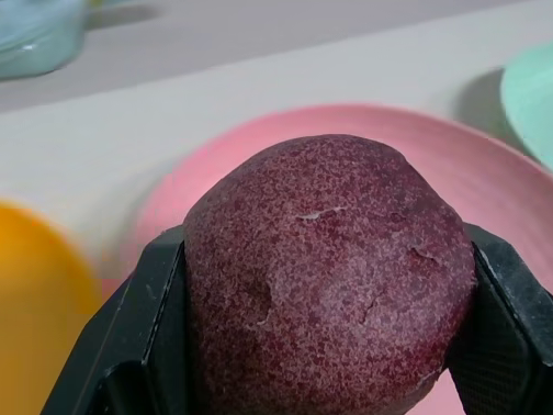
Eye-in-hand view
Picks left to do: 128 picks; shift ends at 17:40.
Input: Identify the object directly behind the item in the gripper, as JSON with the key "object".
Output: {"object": "pink plate"}
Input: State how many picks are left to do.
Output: There are 128 picks left to do.
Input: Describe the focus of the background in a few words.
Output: Soft and blurry.
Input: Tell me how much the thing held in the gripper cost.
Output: I can't tell from the photo what it cost.
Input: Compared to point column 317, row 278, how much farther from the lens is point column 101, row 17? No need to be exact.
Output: 0.32 m.
